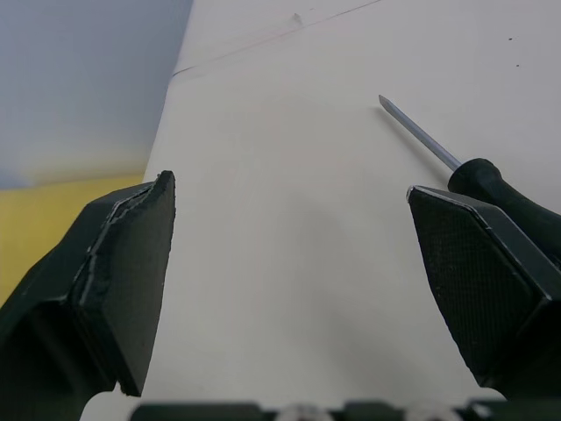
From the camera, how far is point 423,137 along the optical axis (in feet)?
0.63

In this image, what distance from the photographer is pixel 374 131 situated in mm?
213

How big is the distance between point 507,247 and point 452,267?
16mm

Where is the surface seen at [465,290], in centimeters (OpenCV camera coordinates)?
(3.9, 1.7, 7.2)

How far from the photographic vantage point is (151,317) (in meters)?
0.07

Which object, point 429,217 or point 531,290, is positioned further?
point 429,217

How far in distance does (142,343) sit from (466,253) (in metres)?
0.07

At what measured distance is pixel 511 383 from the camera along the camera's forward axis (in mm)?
61

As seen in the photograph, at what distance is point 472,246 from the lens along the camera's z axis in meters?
0.07

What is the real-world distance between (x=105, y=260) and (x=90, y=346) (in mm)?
15

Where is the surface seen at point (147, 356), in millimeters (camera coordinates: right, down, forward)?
(-28, 31, 71)

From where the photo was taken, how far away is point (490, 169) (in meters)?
0.15

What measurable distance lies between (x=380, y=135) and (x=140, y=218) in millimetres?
172

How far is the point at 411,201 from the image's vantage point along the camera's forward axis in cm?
9.9

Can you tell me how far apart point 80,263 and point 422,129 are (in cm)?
19.0

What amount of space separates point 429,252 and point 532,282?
32 mm

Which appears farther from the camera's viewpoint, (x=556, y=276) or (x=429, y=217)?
(x=429, y=217)

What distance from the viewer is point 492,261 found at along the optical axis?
6.3 cm

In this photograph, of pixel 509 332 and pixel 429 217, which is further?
pixel 429 217

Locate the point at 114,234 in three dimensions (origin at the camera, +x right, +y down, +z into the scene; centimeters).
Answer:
(-3.0, 0.5, 6.1)

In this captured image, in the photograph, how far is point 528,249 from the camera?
61mm
